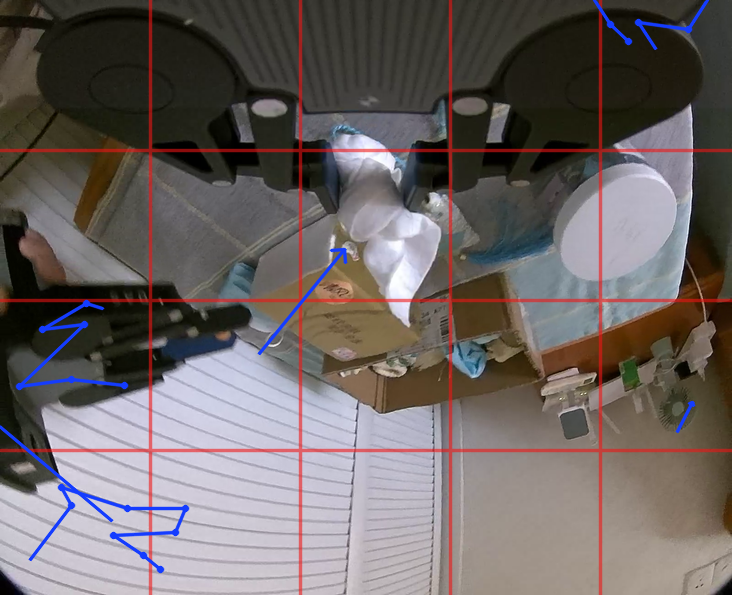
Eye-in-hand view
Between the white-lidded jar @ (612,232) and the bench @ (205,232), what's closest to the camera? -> The white-lidded jar
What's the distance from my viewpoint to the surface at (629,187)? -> Roughly 6.0 inches
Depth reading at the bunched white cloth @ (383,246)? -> Roughly 5.8 inches
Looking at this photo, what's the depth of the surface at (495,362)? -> Roughly 15.7 inches
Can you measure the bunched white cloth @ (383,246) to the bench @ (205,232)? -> Roughly 8.7 inches
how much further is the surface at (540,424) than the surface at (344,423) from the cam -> Roughly 9.6 inches
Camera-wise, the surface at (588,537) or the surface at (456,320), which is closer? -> The surface at (456,320)
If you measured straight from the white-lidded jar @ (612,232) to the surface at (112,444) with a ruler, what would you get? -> Roughly 19.4 inches
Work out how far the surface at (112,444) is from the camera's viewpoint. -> Roughly 10.4 inches
